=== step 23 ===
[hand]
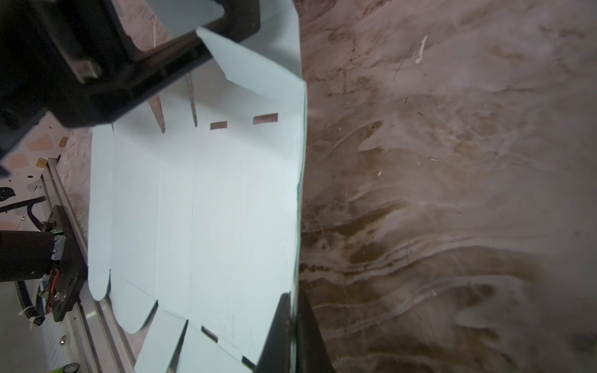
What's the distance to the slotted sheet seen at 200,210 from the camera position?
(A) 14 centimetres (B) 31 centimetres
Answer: (A)
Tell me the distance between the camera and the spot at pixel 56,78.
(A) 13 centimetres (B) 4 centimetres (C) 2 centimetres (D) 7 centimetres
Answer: (D)
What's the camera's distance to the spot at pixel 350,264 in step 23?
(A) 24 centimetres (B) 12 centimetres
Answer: (B)
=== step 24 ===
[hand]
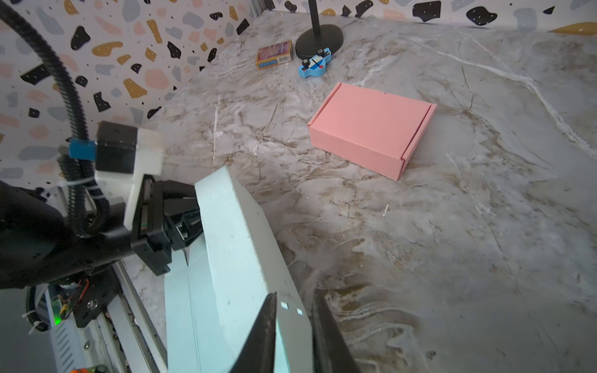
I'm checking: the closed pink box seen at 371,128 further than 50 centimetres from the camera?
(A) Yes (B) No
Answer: (B)
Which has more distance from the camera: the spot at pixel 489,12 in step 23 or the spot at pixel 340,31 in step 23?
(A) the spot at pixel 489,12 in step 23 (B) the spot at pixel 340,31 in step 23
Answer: (B)
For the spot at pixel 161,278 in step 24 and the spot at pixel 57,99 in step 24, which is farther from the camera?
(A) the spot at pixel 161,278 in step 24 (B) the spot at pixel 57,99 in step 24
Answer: (B)
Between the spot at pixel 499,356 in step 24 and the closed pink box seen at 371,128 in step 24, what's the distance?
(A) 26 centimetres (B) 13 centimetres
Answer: (A)
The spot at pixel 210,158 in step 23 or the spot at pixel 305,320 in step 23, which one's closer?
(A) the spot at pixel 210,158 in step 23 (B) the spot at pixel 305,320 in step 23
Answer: (B)
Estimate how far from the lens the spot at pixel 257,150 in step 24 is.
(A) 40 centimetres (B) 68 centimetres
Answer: (A)
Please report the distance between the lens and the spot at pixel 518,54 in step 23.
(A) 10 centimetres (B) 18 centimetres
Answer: (A)
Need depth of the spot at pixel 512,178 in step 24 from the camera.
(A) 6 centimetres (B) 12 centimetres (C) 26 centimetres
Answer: (C)
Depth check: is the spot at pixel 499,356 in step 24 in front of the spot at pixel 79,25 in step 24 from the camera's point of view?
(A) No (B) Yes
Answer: (B)
